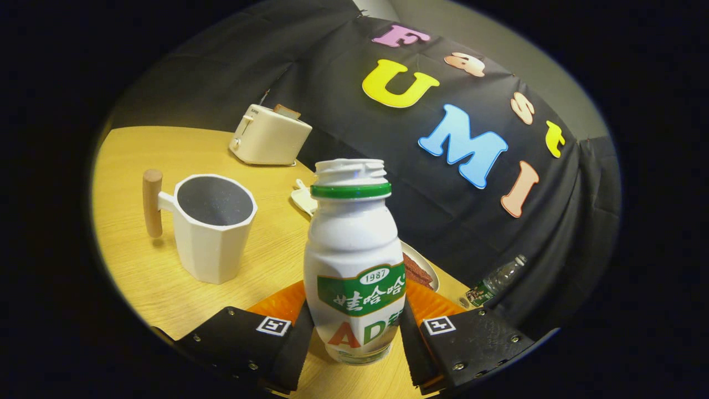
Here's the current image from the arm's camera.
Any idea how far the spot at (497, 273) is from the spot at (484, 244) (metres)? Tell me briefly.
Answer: Looks like 0.472 m.
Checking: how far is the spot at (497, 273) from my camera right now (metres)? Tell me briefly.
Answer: Around 0.283 m.
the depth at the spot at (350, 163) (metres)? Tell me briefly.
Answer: 0.080 m or so.
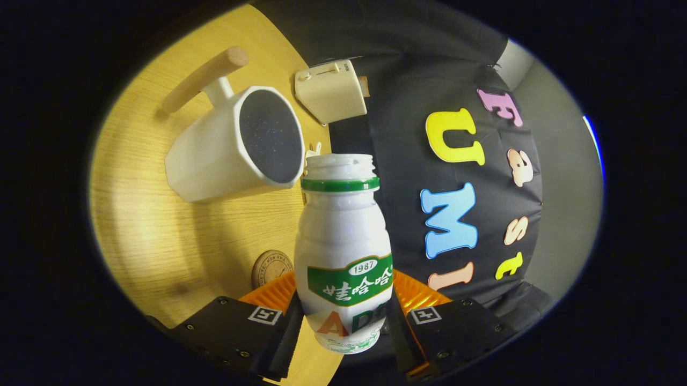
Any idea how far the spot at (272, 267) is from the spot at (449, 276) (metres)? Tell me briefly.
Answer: Looks like 0.867 m.
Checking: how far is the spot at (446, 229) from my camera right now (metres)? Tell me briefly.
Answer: Around 0.714 m.
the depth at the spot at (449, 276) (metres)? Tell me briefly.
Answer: 0.709 m or so.
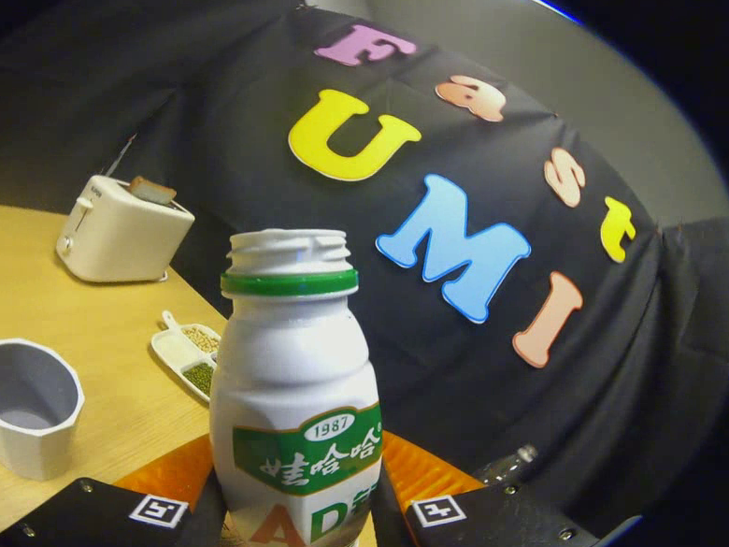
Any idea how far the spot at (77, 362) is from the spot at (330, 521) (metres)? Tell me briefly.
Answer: Looks like 0.357 m.
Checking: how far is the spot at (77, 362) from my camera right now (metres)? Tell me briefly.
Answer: Around 0.224 m.
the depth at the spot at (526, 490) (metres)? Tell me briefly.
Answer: 0.064 m or so.
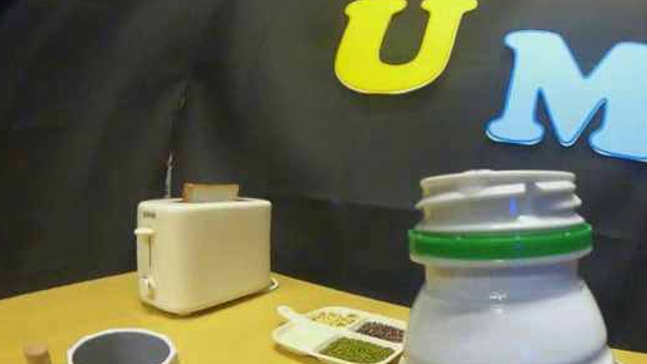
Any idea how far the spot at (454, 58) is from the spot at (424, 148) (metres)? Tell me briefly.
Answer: Looks like 0.242 m.
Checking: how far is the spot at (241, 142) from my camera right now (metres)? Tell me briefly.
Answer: Around 1.132 m.
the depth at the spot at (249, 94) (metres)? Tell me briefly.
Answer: 1.151 m or so.
